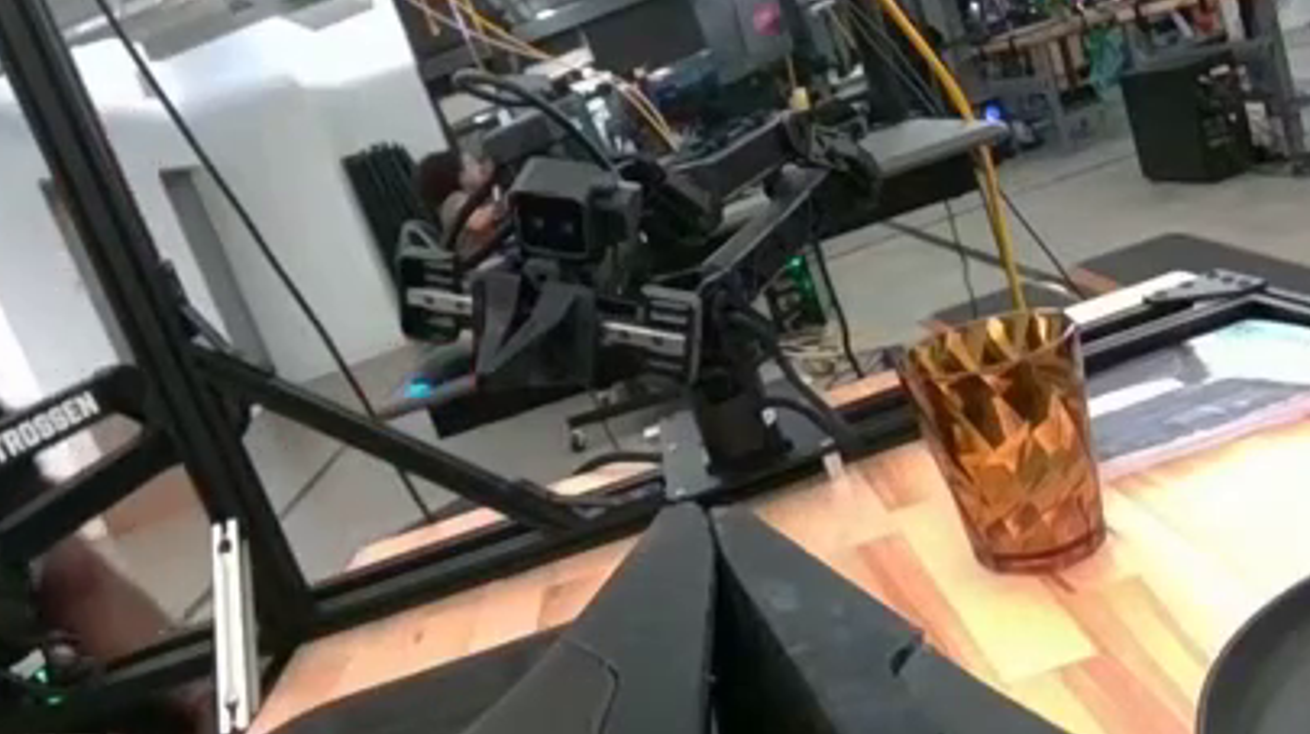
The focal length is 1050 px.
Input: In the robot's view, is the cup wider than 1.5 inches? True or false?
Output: True
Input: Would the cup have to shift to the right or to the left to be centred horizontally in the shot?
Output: Left
